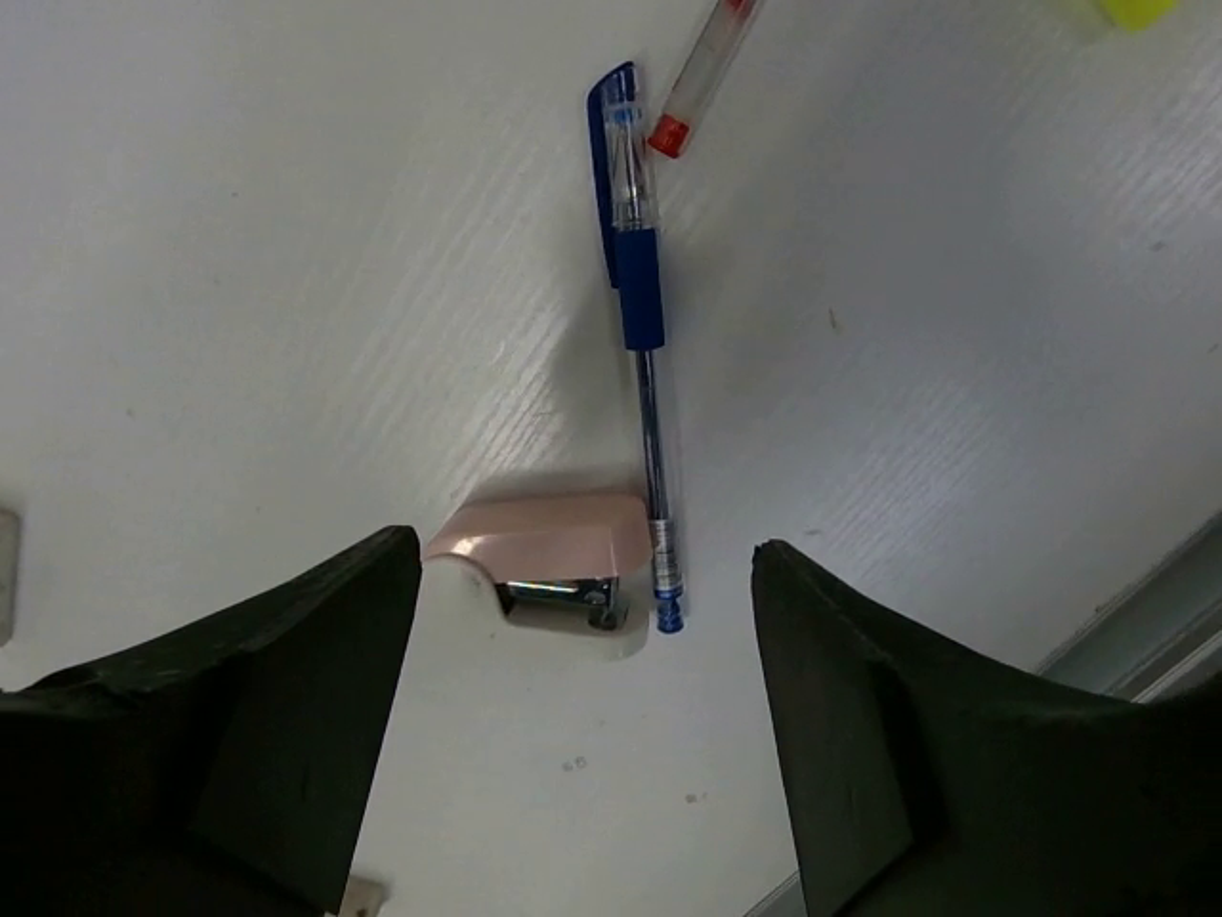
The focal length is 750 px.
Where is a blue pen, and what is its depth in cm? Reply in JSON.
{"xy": [613, 109], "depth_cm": 17.4}
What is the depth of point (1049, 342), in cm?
18.1
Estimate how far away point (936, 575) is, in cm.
20.7
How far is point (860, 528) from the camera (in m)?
0.205
